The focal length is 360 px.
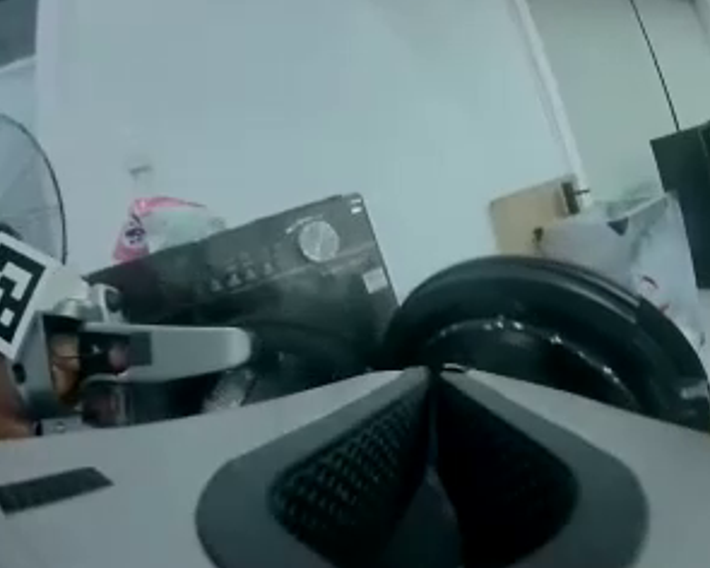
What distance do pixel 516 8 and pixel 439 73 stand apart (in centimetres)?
76.7

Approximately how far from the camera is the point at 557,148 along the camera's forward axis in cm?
169.6

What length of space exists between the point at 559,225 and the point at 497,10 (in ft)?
4.183

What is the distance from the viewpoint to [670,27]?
7.384 feet

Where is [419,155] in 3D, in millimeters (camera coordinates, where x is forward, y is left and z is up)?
(1493, -272, 554)

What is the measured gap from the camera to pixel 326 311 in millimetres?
640

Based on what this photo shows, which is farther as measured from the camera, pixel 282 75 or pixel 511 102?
pixel 511 102

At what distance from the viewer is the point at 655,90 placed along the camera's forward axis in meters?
2.189

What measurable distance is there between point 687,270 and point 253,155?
2.003m

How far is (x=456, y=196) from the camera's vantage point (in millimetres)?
1555

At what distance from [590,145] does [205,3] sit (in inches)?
94.05

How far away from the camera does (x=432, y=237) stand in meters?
1.541

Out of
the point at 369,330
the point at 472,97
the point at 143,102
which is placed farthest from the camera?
the point at 472,97

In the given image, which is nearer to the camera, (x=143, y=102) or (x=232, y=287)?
(x=232, y=287)

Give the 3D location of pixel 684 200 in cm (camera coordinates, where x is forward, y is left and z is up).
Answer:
(168.8, -208.8, 42.5)

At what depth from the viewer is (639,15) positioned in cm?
209.9

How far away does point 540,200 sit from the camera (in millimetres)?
1626

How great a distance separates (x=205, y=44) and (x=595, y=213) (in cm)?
198.0

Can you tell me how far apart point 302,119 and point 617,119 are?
2339 millimetres

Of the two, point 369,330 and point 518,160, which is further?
point 518,160

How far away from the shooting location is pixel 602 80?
1991 millimetres

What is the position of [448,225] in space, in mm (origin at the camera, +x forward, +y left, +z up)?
(1557, -410, 252)

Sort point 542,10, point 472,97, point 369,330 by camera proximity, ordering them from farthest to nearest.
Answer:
point 542,10 → point 472,97 → point 369,330
